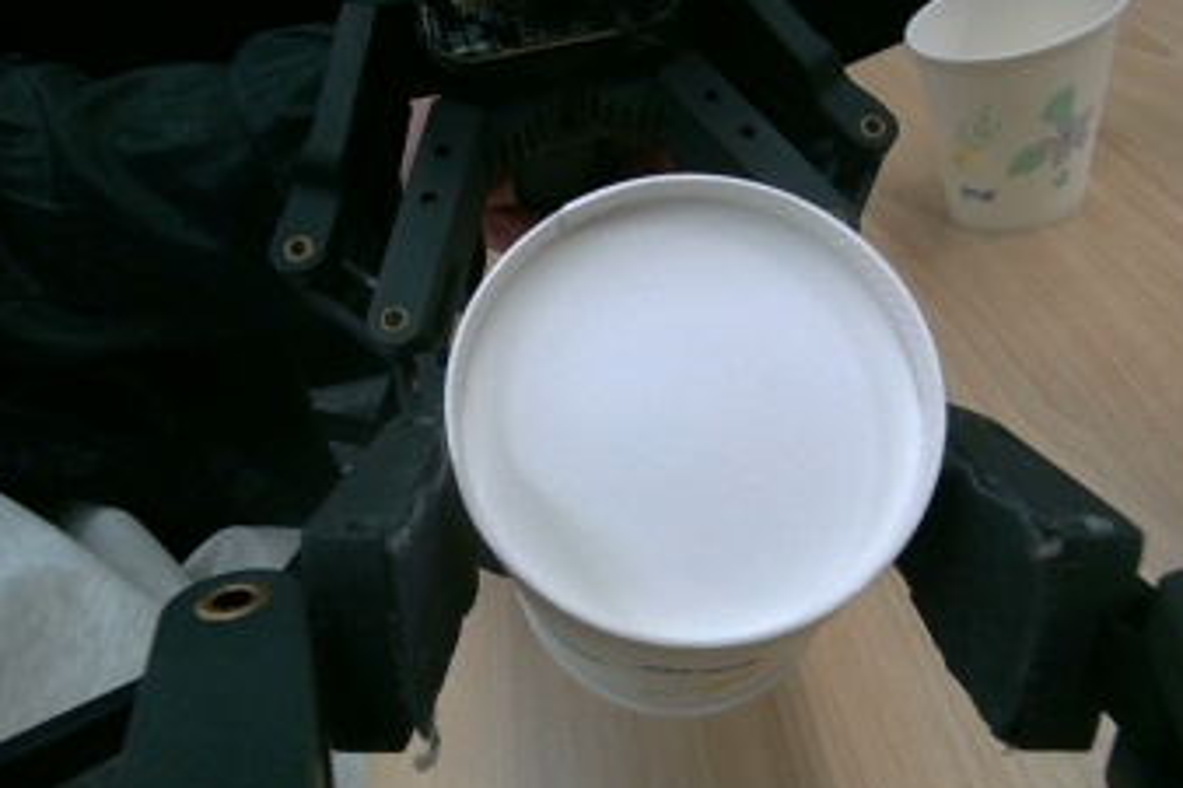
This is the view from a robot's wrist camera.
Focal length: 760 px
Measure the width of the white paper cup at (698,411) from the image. About 5.3 centimeters across.
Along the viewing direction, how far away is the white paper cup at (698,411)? Roughly 8.5 centimeters from the viewpoint.
